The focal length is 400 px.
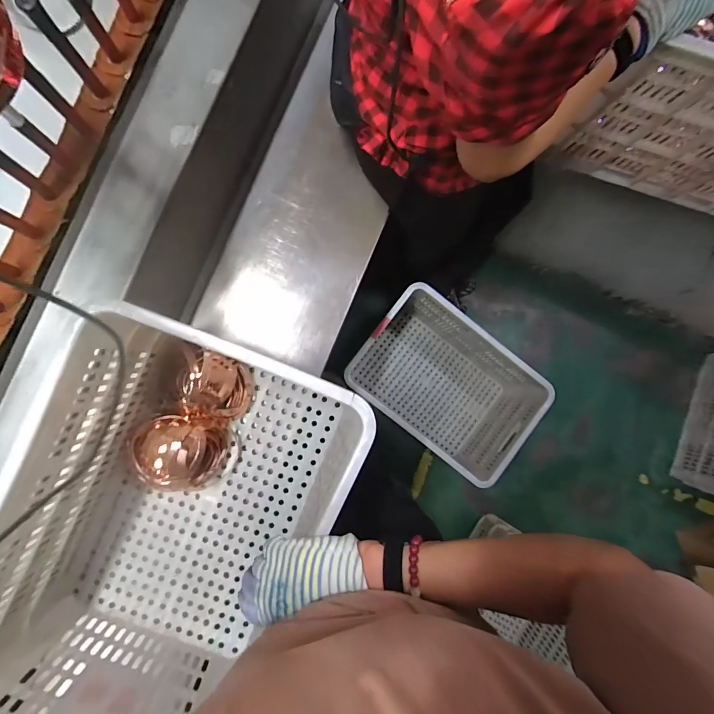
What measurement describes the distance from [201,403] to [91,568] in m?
0.338

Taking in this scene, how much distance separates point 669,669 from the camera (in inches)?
9.49

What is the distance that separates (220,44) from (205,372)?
462 mm

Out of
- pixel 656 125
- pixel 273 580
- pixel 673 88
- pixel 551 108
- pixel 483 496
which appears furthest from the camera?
pixel 483 496

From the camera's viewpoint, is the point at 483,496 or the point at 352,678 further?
the point at 483,496

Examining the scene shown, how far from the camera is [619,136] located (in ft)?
2.118

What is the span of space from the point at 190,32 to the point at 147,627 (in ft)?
2.956

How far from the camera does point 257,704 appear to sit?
0.233 meters

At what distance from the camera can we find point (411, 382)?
1.282 m

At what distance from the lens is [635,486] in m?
1.161

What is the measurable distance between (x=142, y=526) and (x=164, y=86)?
0.672 metres

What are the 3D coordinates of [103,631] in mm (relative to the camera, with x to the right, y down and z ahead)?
(-398, 431, 622)

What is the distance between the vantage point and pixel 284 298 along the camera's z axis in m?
0.719

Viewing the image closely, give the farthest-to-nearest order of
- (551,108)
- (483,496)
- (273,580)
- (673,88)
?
(483,496)
(673,88)
(273,580)
(551,108)

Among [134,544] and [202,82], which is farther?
[134,544]

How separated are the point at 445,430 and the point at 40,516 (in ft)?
3.385

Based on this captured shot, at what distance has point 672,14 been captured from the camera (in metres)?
0.444

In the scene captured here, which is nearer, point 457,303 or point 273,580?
point 273,580

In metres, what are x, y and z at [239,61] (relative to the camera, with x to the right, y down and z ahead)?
(-0.163, -0.410, 0.550)

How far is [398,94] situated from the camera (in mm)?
478

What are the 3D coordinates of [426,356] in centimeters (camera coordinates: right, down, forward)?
(22.5, -0.1, 127.6)

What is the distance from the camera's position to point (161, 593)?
662mm

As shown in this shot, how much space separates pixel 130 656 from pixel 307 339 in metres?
0.557
